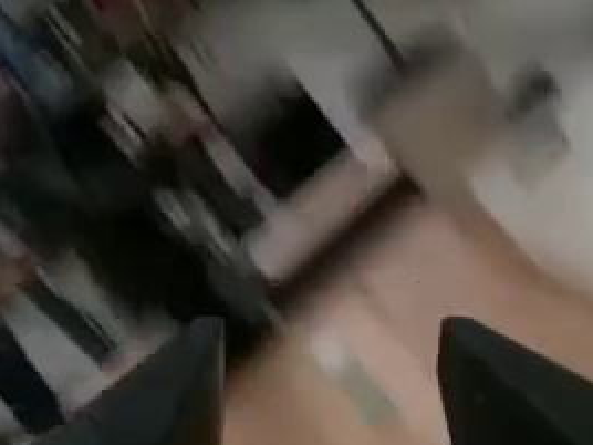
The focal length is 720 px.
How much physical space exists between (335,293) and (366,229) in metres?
0.086

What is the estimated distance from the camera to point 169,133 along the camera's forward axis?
579mm

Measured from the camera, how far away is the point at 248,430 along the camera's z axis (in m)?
0.614

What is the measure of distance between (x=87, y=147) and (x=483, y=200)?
30.6 centimetres

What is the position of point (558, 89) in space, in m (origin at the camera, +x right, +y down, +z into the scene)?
(0.198, -0.101, 0.548)

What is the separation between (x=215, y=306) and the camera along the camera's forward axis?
71.3 cm

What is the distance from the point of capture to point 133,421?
0.070m

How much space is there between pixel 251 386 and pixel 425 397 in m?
0.203

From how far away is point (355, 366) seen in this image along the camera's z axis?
589 millimetres

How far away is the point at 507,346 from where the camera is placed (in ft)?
0.299

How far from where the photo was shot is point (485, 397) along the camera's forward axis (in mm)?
90

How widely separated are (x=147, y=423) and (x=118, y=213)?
0.538 meters

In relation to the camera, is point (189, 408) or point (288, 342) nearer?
point (189, 408)

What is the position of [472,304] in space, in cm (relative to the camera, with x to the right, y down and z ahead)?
(13.4, 6.3, 55.5)

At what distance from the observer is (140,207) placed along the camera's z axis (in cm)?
59.7

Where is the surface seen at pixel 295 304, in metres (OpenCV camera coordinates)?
(-0.002, 0.082, 0.719)

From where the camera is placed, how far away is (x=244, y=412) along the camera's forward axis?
63.8cm

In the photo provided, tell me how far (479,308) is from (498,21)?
7.508ft

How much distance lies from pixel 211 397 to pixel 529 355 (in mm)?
39
